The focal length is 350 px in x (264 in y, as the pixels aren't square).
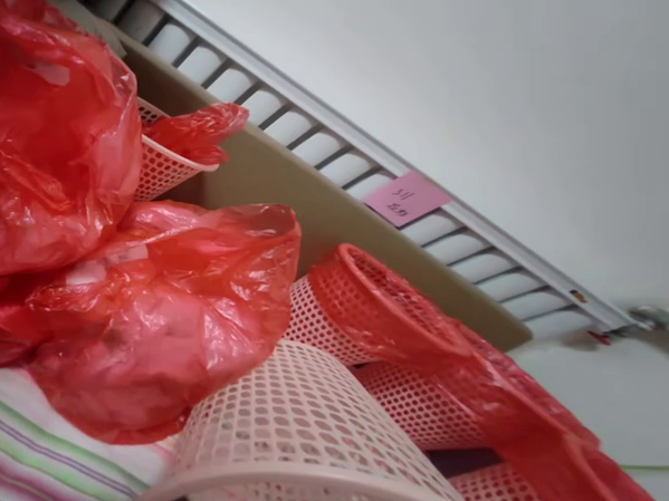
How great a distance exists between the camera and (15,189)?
0.625 ft

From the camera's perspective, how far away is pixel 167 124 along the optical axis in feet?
1.52

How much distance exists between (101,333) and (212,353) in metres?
0.12

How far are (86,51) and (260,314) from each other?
1.181 ft

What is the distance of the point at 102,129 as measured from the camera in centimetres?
23.8

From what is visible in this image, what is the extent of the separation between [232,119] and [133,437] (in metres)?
0.55

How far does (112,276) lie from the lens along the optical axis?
321 mm

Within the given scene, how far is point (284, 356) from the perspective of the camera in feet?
1.51

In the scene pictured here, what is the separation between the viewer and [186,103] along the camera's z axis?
0.64 m

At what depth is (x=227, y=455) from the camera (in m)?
0.28

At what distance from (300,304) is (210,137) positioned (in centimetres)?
47.7

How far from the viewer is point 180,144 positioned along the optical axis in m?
0.47

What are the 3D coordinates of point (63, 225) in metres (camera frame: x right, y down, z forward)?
(-0.208, -0.022, 0.233)

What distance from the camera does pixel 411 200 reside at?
108.0 centimetres

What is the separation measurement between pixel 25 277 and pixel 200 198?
53.3 centimetres

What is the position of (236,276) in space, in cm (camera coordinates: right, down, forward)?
(-10.1, 4.2, 40.5)

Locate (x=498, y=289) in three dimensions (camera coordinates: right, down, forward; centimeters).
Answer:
(42.5, 14.1, 139.9)
